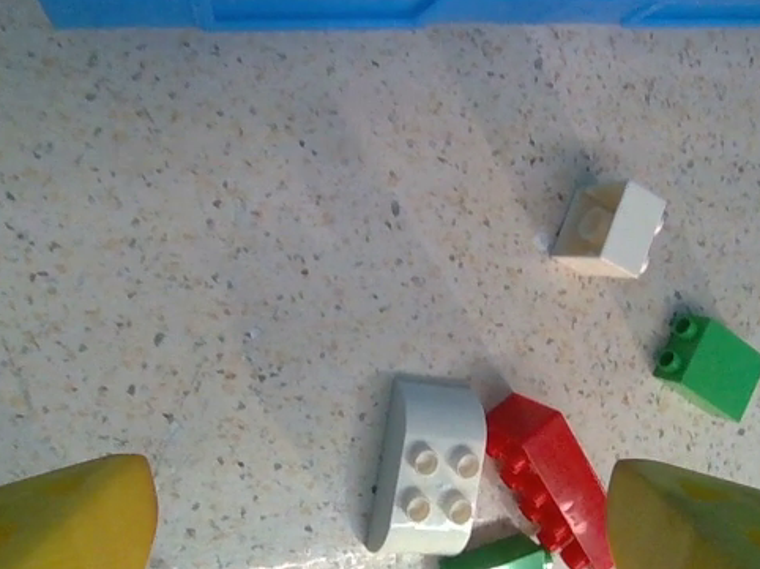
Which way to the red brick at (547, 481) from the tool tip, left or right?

right

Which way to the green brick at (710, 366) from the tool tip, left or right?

right

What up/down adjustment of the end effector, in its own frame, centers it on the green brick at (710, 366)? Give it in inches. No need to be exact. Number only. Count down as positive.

3

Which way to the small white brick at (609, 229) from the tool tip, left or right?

right

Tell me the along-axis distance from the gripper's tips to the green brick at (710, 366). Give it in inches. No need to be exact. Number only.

6

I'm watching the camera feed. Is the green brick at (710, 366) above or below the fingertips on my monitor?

above

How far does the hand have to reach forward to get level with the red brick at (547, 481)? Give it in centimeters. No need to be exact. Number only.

9

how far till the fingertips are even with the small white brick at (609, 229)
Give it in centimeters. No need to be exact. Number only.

14

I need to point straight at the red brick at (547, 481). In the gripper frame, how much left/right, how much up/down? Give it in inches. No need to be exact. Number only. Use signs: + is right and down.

2, 4

